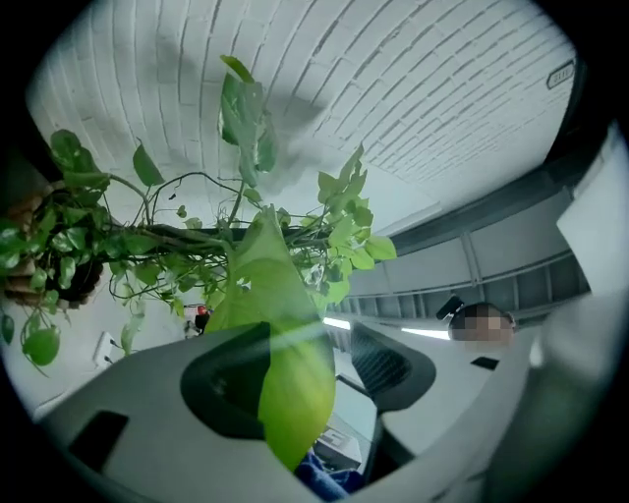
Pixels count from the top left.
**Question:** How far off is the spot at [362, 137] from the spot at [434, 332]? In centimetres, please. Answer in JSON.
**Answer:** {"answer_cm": 250.2}

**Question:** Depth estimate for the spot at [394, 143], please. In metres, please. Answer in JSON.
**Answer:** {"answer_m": 0.539}

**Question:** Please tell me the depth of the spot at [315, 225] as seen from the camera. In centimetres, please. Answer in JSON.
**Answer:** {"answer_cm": 56.4}

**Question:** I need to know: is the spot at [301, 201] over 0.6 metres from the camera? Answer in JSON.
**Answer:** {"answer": true}

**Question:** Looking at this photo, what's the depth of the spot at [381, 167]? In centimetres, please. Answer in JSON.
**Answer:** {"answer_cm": 69.4}

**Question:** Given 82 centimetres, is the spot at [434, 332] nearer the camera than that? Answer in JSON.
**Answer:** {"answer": false}

